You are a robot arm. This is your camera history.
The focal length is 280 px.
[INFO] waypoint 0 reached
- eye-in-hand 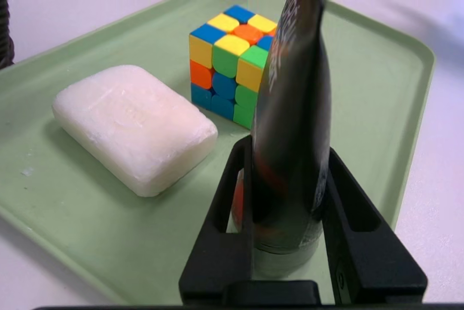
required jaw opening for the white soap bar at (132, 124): 8.5 cm.
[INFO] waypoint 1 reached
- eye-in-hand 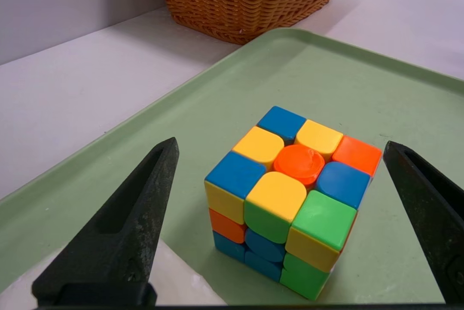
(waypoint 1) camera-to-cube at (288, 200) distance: 9.8 cm.
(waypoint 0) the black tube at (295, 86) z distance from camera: 7.6 cm.
